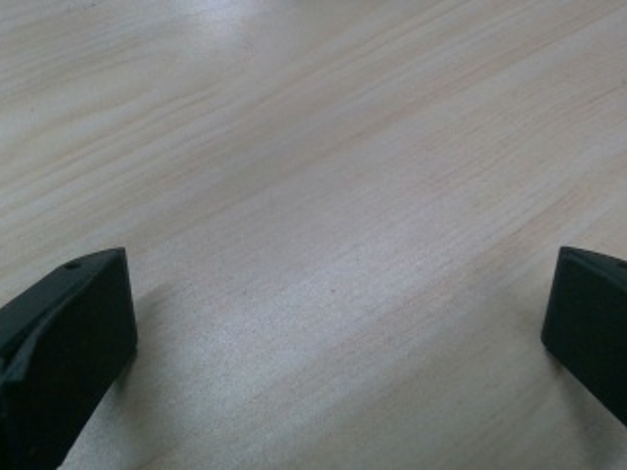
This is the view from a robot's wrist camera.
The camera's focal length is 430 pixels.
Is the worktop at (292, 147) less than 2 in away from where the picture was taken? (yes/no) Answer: No
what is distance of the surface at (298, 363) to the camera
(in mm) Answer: Approximately 98 mm
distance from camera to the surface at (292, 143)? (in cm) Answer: Approximately 12.5 cm
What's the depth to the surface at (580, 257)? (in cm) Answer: Approximately 8.0 cm
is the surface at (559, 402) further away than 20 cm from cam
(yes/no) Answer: No
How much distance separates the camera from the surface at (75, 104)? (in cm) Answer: Approximately 12.9 cm
